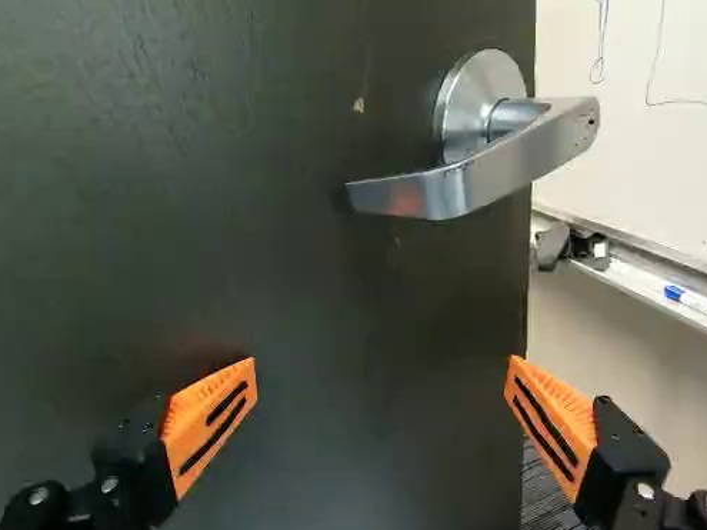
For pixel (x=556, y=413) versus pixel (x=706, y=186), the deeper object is pixel (x=706, y=186).
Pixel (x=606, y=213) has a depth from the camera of 603 mm.
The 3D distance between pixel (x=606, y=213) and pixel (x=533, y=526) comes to 767 mm.
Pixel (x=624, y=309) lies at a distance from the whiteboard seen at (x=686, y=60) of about 526 mm.
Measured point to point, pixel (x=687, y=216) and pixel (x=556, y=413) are 552 mm apart.
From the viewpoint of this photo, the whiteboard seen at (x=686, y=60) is 429 mm away.
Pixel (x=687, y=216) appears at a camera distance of 474 mm.
